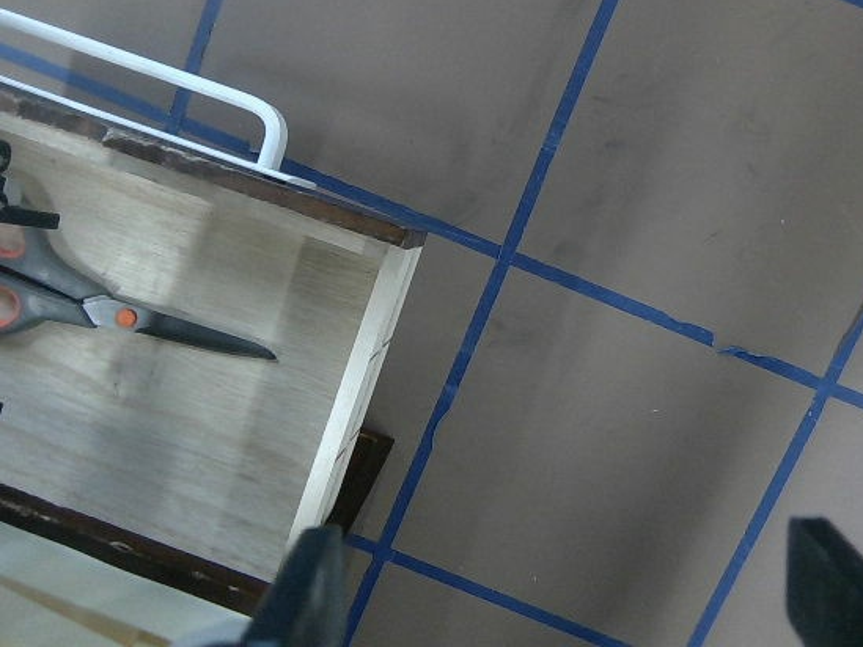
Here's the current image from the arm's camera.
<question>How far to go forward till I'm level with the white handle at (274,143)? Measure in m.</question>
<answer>0.20 m</answer>
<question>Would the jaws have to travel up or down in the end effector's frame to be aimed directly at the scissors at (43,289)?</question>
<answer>up</answer>
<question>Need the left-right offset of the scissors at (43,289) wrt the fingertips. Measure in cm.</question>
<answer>left by 26 cm</answer>
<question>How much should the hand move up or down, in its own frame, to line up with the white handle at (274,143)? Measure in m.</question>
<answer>up by 0.10 m</answer>
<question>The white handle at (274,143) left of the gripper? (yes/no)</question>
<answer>yes</answer>
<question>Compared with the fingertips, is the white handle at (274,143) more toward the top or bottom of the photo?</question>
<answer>top</answer>
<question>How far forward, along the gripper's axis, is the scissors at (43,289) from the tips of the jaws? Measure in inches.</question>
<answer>9 in</answer>
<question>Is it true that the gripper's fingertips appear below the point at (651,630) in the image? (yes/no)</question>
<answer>no</answer>
